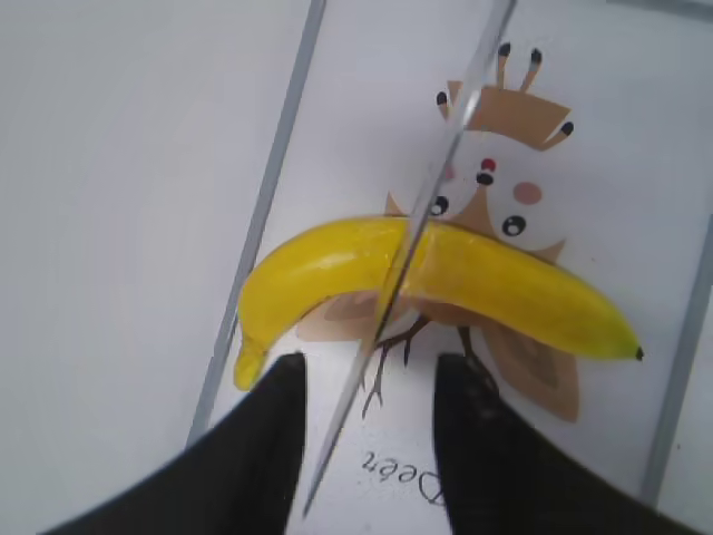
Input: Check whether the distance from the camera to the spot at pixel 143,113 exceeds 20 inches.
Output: No.
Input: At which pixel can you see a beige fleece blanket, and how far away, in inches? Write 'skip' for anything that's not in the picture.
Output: skip
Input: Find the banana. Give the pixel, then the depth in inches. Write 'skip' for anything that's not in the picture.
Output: 490,273, 9.4 inches
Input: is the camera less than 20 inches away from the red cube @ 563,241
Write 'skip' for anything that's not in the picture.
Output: skip
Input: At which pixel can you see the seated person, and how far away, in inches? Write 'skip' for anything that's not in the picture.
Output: skip
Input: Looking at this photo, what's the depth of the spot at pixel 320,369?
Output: It's roughly 10.9 inches from the lens.
